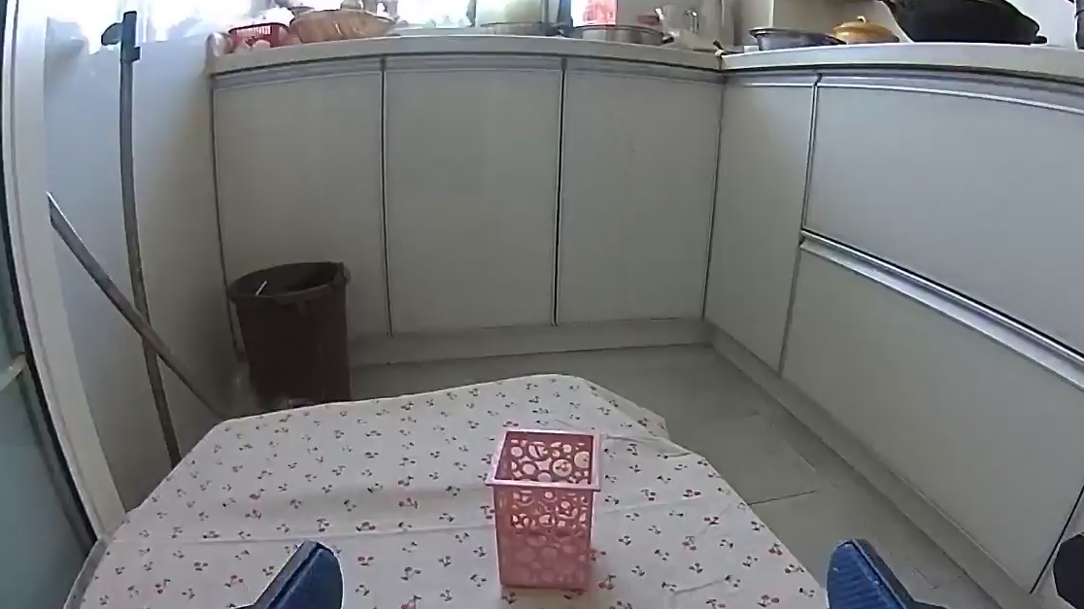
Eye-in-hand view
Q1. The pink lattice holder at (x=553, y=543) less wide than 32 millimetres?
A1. No.

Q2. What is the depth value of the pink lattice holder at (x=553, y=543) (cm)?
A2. About 42.1 centimetres.

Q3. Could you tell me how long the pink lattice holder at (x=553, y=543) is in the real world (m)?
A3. About 0.122 metres.

